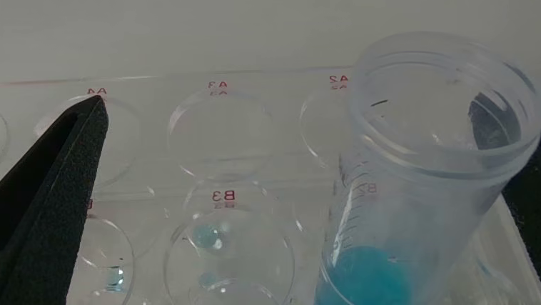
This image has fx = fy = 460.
Q: Tell me which of pixel (456, 278) and pixel (258, 49) is more distant from the lens.
A: pixel (258, 49)
Q: How far back from the lens is pixel (118, 112), in metres? Just the number.
A: 0.219
Q: Who's farther from the camera here, pixel (287, 255) or pixel (295, 94)?
A: pixel (295, 94)
